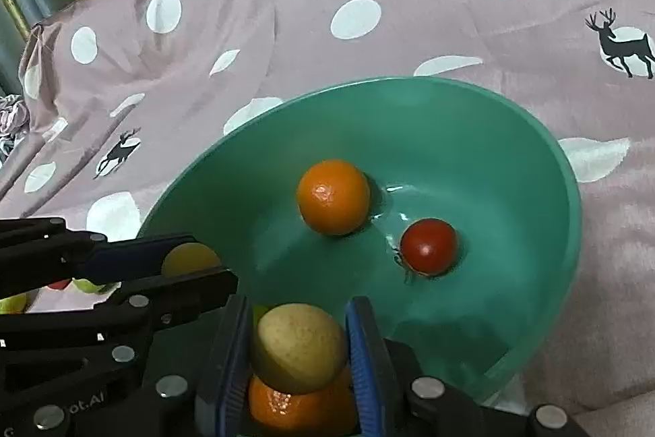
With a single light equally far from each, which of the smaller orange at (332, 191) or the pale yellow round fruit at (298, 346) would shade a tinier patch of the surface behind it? the pale yellow round fruit
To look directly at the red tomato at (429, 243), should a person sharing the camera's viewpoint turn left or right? right
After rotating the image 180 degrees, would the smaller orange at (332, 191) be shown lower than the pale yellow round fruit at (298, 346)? yes
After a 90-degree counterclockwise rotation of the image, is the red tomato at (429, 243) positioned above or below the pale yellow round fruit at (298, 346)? above
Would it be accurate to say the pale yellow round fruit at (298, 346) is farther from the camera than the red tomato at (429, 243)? no
